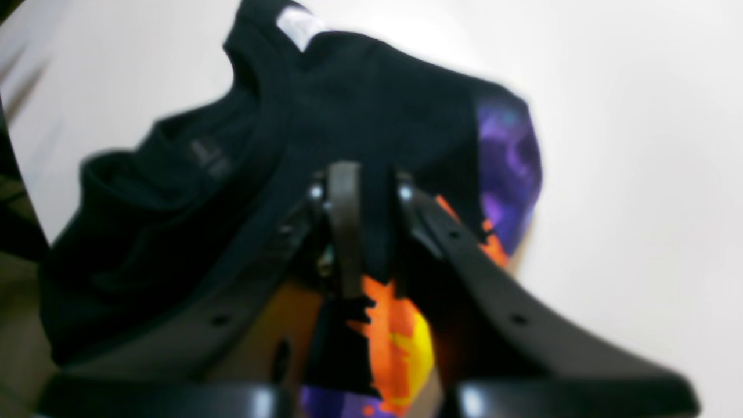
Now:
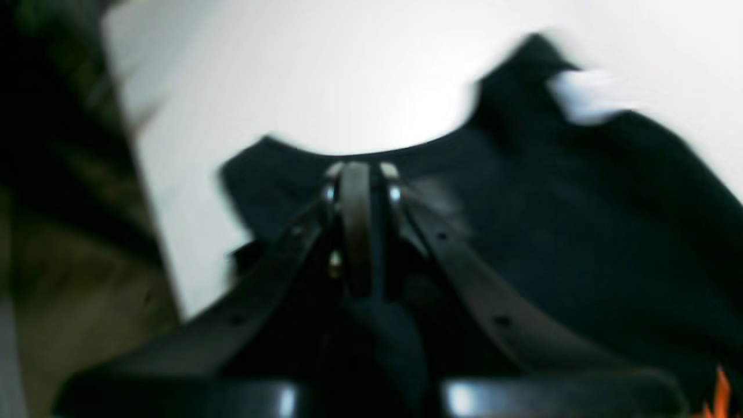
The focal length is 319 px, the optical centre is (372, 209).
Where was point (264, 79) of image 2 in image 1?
[131, 60]
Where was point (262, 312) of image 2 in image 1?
on the gripper
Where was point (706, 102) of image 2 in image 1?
[538, 36]
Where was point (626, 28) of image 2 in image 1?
out of view
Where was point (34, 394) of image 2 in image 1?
out of view
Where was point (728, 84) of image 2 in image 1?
[556, 18]
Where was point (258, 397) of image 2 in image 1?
on the gripper
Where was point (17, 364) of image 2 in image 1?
out of view
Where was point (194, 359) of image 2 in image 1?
on the gripper
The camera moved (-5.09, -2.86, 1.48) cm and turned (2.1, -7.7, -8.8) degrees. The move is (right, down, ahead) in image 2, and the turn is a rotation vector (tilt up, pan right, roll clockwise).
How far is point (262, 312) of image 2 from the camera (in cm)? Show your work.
Match in image 1: it moves with the camera, so can't triangulate
Depth by eye ≈ 6.0 cm
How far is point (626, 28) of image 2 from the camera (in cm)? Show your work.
Match in image 1: out of view, so can't triangulate
Depth by eye ≈ 25.2 cm
